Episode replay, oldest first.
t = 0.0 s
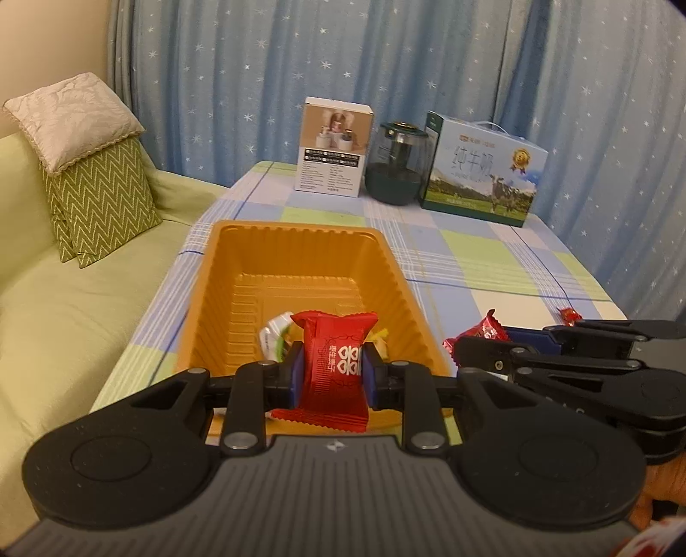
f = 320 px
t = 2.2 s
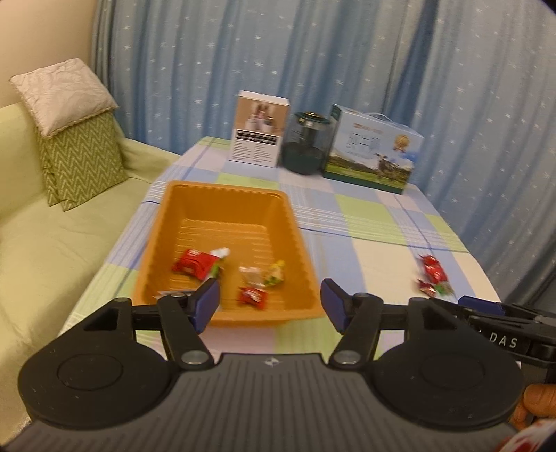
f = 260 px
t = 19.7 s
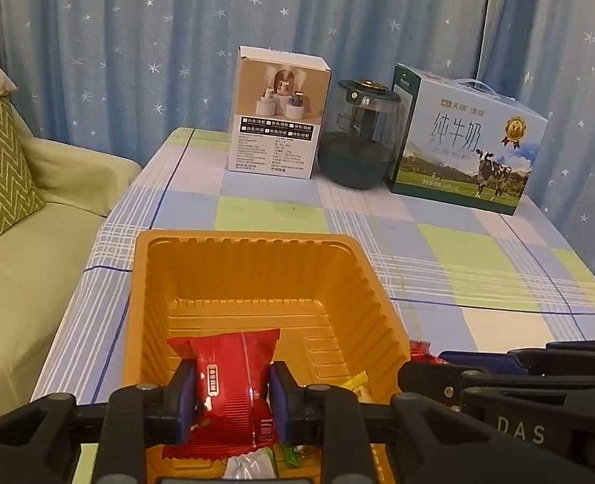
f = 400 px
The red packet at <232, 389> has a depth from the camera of 0.131 meters.
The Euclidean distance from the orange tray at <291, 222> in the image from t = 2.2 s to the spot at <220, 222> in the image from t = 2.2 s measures 0.138 meters.
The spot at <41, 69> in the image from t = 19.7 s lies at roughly 0.989 meters from the camera.
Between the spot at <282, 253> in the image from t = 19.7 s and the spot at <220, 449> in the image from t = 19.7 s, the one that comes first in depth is the spot at <220, 449> in the image from t = 19.7 s.
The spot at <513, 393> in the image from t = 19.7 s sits 0.121 meters from the camera.
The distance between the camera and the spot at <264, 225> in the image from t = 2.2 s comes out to 0.481 meters.
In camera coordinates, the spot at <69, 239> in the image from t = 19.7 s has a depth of 0.897 meters.
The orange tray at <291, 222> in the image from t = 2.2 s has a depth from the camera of 0.405 meters.
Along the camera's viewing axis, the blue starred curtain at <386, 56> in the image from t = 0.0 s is 0.737 meters out.
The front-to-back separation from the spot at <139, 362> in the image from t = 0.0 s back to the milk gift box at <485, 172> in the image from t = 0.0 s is 0.344 meters.
